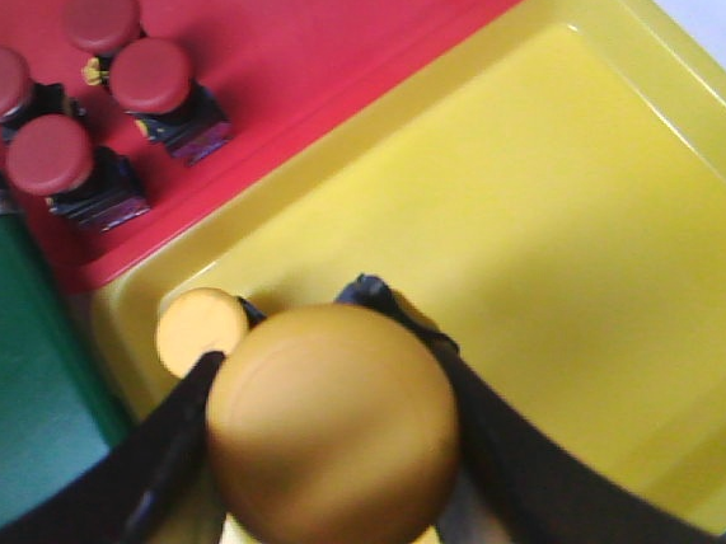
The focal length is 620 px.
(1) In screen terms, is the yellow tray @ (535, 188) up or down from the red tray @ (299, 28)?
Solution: down
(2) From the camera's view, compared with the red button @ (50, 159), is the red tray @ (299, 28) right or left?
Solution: right
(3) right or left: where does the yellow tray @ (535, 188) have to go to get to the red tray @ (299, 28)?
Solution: left
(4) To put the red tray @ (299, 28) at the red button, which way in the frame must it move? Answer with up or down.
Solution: down
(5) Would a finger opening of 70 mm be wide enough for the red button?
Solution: yes
